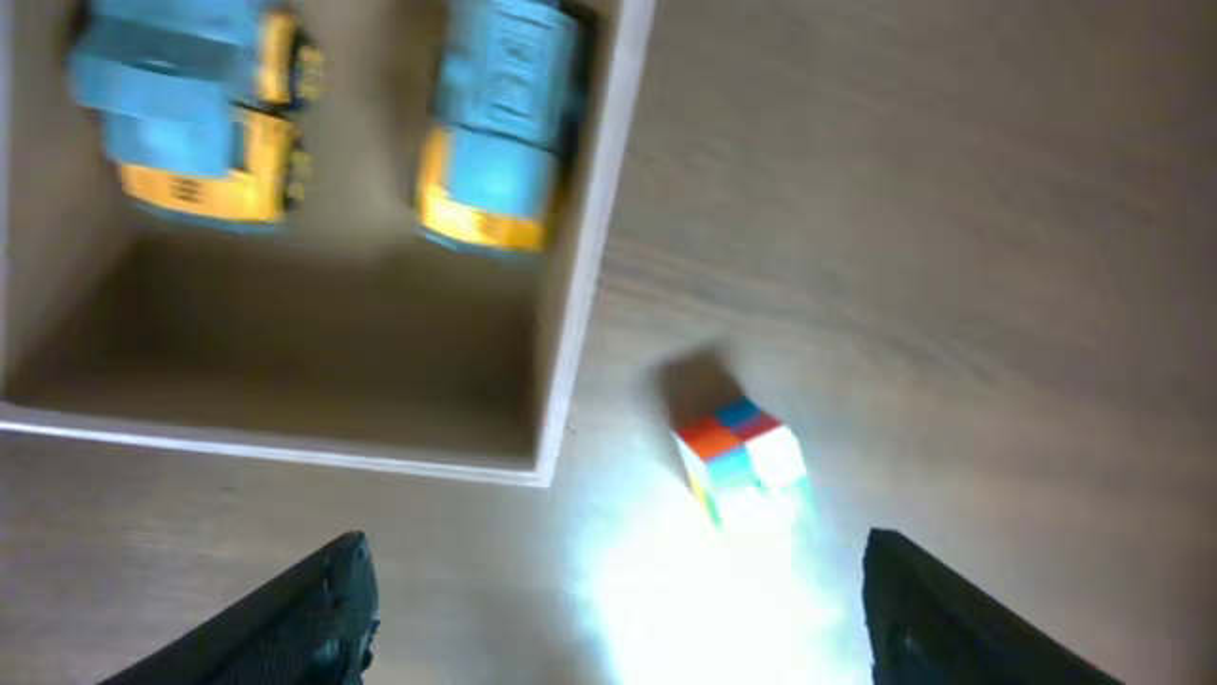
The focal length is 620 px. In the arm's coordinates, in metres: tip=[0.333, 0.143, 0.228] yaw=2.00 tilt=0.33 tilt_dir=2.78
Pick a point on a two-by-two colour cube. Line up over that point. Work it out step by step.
Two-by-two colour cube: at (742, 453)
Where the gripper would land: (497, 319)
Gap right in the picture ≈ 0.120 m
Gap up in the picture ≈ -0.067 m
Picture right, in the arm's axes = (cos(yaw), sin(yaw)) = (cos(2.00), sin(2.00)) = (-0.416, 0.909)
Picture up, in the arm's axes = (-sin(yaw), cos(yaw)) = (-0.909, -0.416)
Move = gap right × picture right + gap up × picture up = 0.120 × (-0.416, 0.909) + (-0.067) × (-0.909, -0.416) = (0.011, 0.137) m
Target = tip + move = (0.333, 0.143) + (0.011, 0.137) = (0.344, 0.280) m
Distance to move = √(0.011² + 0.137²) = 0.137 m
Lined up already (within 0.02 m)? 0.137 ≥ 0.02, so no
